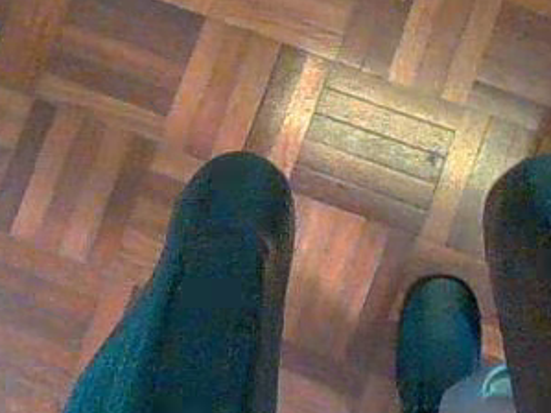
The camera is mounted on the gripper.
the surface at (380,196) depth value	66.1 cm.
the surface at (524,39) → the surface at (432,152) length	13.0 cm.
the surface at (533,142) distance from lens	64.4 cm.
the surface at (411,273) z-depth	65.9 cm.
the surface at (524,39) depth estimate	64.2 cm.
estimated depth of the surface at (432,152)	65.5 cm.
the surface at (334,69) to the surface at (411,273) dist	19.4 cm.
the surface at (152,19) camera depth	68.1 cm.
